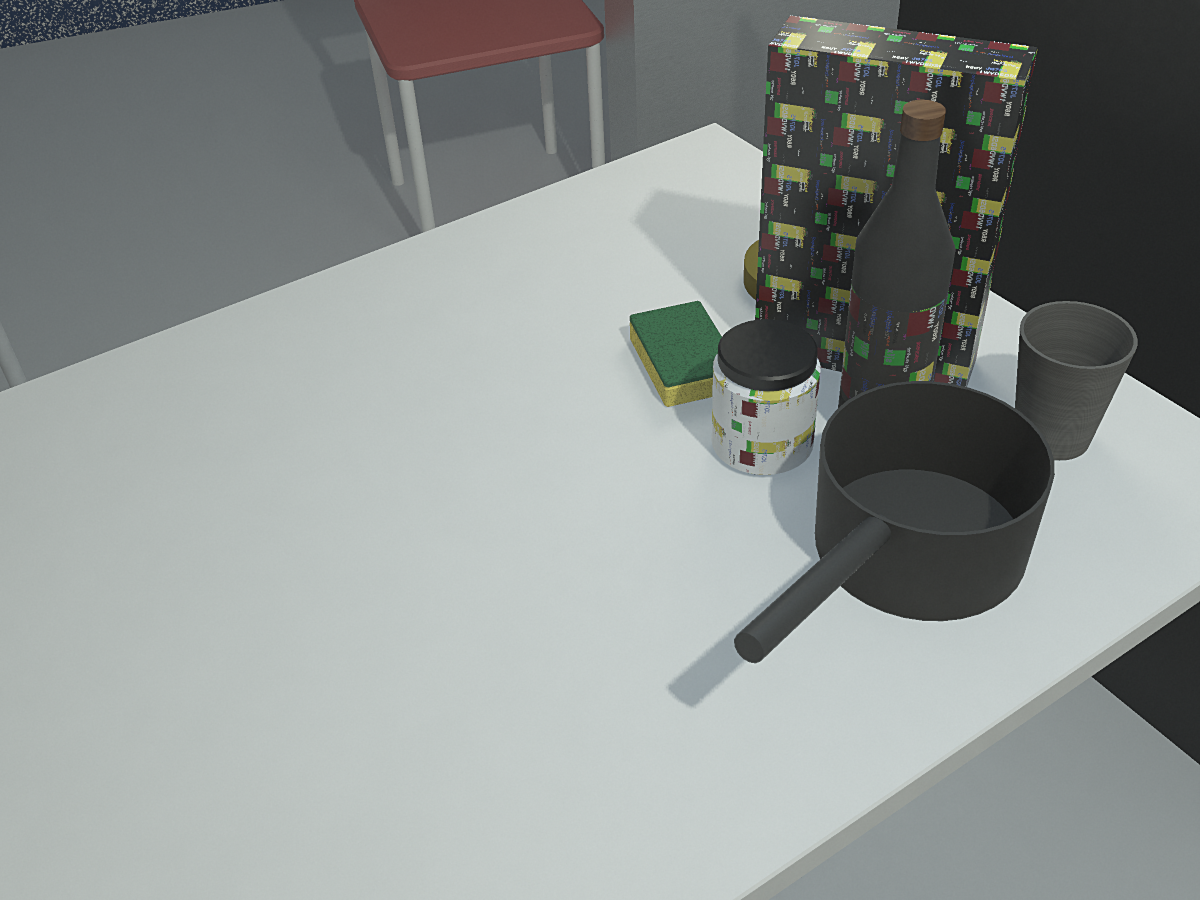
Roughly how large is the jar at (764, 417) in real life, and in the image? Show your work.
Real size ≈ 12.9 cm
Opposite edges: (763, 474), (768, 319)
Size in pixels = √((768 − 763)² + (474 − 319)²) = 155 px
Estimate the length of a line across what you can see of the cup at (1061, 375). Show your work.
Real size ≈ 8.2 cm
Opposite edges: (1018, 354), (1111, 399)
Size in pixels = √((1111 − 1018)² + (399 − 354)²) = 103 px
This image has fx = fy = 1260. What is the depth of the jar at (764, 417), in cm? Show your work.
Distance from the camera = focal length × real size ÷ size in pixels = 1260 × 12.9 ÷ 155 = 104.9 cm
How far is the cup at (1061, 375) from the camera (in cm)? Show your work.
Distance from the camera = focal length × real size ÷ size in pixels = 1260 × 8.2 ÷ 103 = 100.3 cm
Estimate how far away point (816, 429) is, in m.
1.104
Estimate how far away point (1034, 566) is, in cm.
97.5
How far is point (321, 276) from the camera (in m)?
1.317
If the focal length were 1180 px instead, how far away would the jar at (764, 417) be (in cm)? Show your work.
Distance from the camera = focal length × real size ÷ size in pixels = 1180 × 12.9 ÷ 155 = 98.2 cm
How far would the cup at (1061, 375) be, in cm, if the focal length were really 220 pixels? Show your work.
Distance from the camera = focal length × real size ÷ size in pixels = 220 × 8.2 ÷ 103 = 17.5 cm
